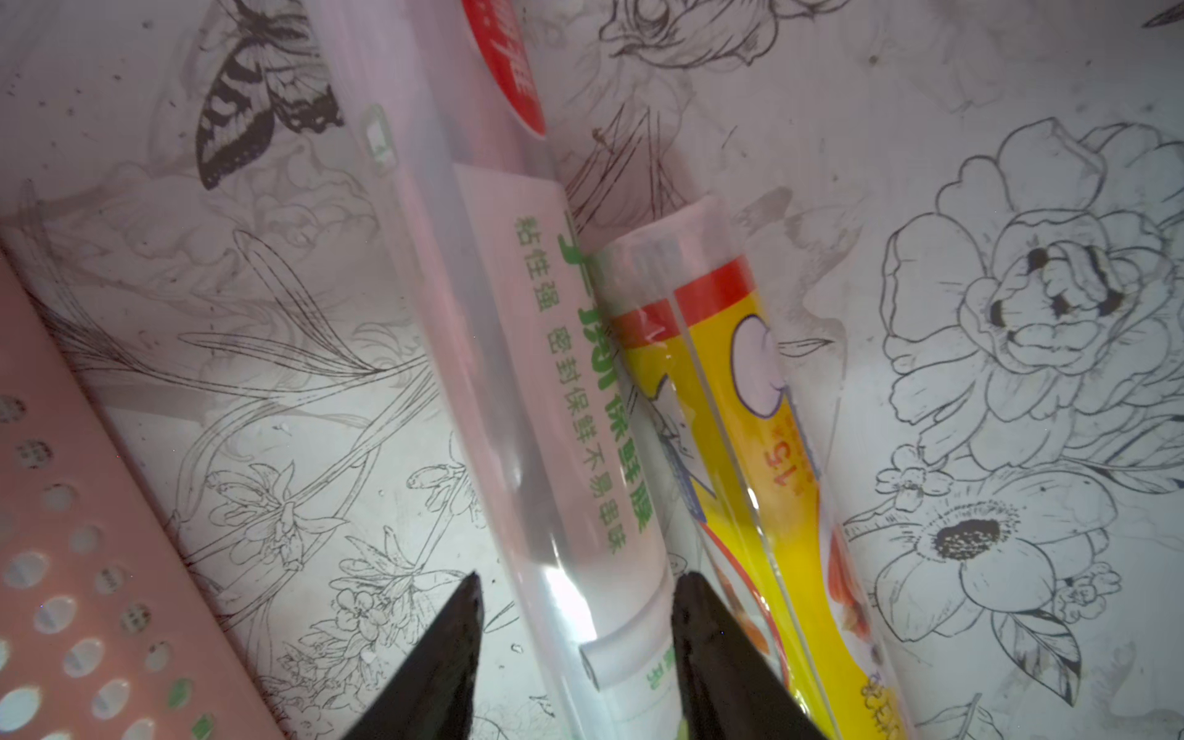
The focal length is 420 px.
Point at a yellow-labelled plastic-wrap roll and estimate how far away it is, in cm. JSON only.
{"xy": [672, 275], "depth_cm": 10.2}
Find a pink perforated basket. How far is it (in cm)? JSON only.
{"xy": [121, 664], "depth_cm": 12.9}
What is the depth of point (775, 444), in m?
0.108
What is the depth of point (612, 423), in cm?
10.8
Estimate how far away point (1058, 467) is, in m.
0.146
